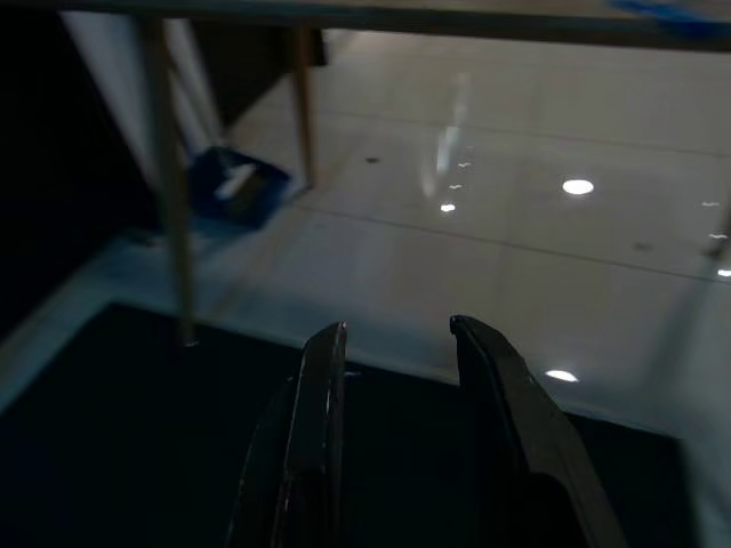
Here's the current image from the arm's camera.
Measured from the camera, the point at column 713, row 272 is 103.6 centimeters away.
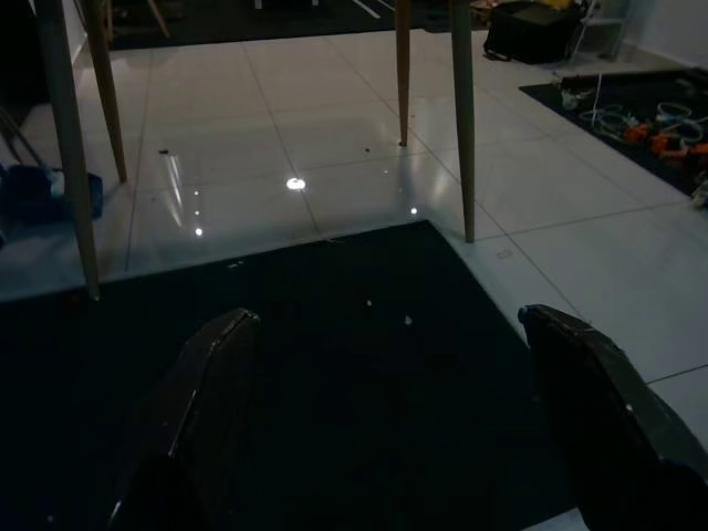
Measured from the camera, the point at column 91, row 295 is 112.2 centimeters away.
